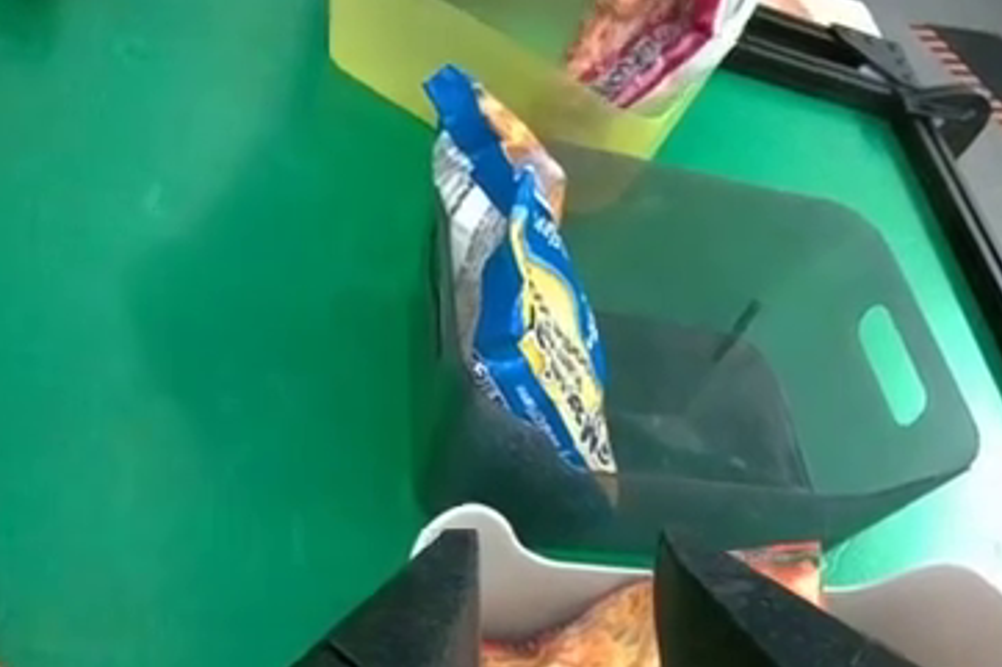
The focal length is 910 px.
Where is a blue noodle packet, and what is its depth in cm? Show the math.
Pixel: (527, 333)
Endpoints: (472, 82), (554, 446)
Size in the image = √((554 - 472)² + (446 - 82)²) = 373 px
Actual size ≈ 11.5 cm
Depth = focal length × actual size / size in the image = 910 × 11.5 / 373 = 28.1 cm
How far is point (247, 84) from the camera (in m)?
0.438
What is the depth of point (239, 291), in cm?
35.9
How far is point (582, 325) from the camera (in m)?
0.322
